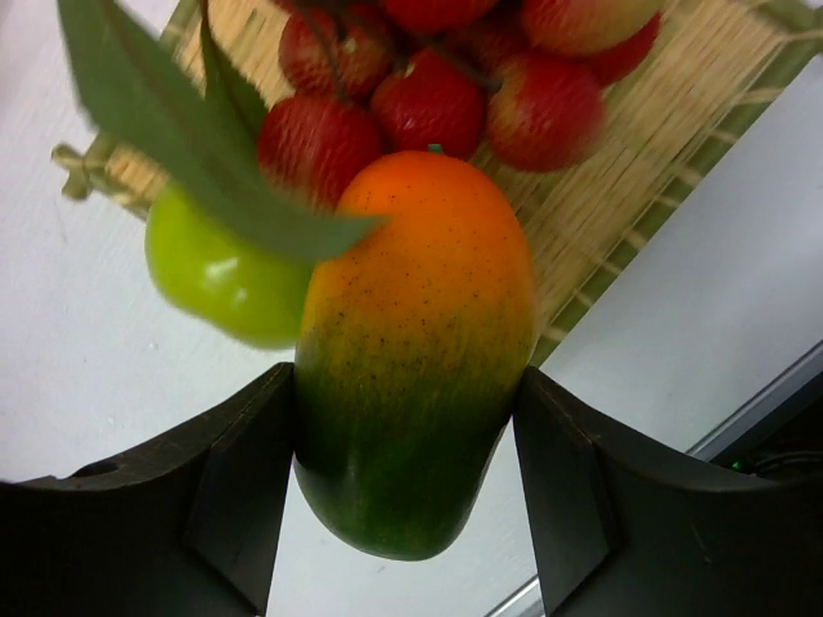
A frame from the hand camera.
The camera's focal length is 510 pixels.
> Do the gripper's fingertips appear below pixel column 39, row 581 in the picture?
No
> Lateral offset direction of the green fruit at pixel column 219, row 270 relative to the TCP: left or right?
Left
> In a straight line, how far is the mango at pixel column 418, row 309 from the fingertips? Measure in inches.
1.7 inches
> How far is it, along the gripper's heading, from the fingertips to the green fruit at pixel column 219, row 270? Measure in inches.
1.3 inches
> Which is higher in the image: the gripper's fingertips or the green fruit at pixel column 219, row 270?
The green fruit at pixel column 219, row 270
